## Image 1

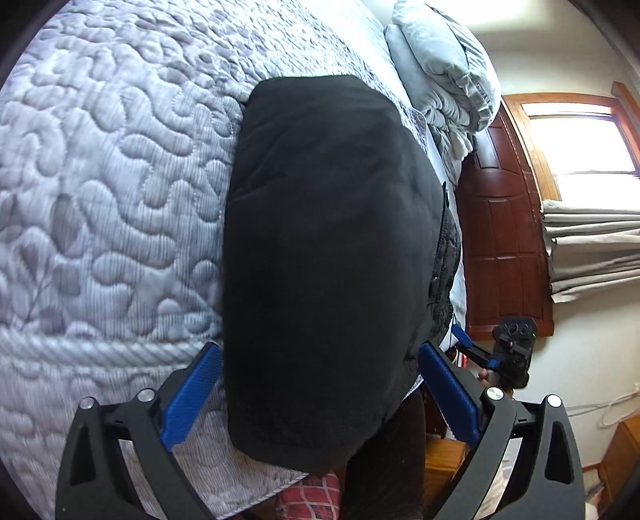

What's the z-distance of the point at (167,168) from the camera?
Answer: 11.0 cm
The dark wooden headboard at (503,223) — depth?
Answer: 107.2 cm
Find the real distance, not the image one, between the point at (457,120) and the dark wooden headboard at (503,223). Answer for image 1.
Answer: 61.7 cm
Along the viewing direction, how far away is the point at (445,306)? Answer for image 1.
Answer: 29.4 cm
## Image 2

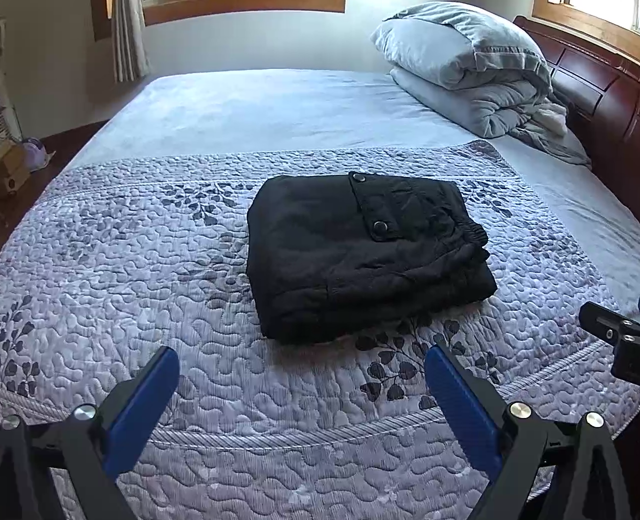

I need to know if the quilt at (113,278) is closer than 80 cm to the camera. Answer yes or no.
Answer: Yes
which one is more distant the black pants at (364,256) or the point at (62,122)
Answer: The point at (62,122)
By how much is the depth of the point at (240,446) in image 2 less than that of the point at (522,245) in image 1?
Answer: 76.3 cm
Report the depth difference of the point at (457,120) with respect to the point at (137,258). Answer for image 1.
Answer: 77.0 cm
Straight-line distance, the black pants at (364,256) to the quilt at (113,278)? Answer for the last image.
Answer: 35.3 cm
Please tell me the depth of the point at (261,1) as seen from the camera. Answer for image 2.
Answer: 134.1 cm
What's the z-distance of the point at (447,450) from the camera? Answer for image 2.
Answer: 26.3 cm
